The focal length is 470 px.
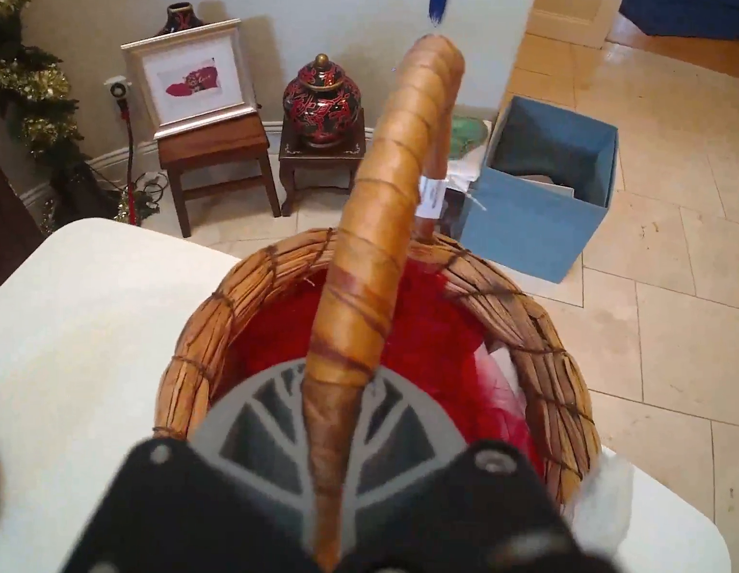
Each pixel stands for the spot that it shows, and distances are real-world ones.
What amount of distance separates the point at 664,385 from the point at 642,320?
0.664 feet

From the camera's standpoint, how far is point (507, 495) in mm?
75

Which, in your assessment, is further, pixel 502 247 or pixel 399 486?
pixel 502 247

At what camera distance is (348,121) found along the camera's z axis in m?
1.223

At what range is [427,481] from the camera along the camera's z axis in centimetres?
7.8

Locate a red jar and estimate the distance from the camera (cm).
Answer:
[321,99], 116.7 cm

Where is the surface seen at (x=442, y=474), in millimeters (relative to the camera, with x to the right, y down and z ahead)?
(12, 31, 79)

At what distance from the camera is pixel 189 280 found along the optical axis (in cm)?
41.7

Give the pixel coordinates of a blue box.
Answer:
[544, 187]

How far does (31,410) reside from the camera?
338 mm

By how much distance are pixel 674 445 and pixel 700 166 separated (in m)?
1.243

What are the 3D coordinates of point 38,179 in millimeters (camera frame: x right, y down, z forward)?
(-961, -299, 1213)

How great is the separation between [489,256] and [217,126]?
2.901 ft

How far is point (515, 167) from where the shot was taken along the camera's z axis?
1.552m

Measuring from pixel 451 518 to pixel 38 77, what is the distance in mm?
1240

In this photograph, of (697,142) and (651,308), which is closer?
(651,308)

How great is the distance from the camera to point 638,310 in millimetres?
1391

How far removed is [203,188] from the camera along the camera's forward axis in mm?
1332

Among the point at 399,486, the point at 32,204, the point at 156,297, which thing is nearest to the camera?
the point at 399,486
